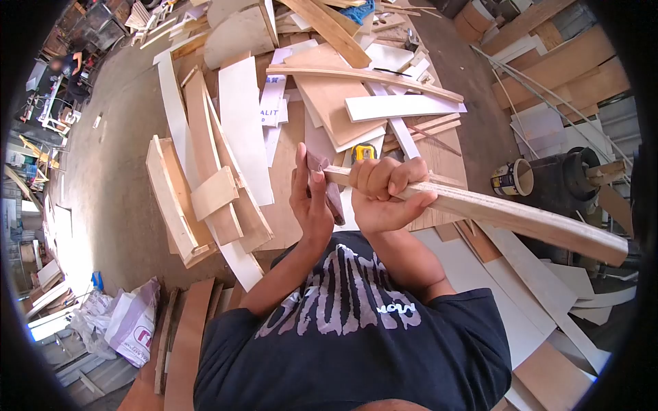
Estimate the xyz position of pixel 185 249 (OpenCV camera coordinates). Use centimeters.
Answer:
(-48.1, 17.7, 58.4)

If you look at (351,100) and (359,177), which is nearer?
(359,177)

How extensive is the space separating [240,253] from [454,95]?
104.6 cm

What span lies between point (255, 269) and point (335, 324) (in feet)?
1.468

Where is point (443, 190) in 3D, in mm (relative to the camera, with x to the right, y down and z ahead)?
(111, -7, 179)

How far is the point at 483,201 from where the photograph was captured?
146mm

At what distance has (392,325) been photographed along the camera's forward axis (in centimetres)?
22.6

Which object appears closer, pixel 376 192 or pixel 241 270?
pixel 376 192

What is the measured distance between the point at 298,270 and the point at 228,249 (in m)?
0.386

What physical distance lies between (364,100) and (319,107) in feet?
0.485

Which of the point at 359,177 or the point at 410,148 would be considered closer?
the point at 359,177

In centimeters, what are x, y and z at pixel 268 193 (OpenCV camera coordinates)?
(-17.1, -1.2, 60.9)

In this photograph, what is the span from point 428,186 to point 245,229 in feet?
1.771

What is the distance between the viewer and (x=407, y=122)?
0.726 m

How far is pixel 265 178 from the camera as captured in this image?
0.613 meters

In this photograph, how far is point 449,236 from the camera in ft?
4.356

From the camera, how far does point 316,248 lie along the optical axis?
346 millimetres

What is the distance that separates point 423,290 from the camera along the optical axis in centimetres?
35.2

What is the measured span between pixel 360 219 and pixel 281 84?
0.605 metres

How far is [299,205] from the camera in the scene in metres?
0.334

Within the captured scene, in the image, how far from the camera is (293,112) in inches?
27.31
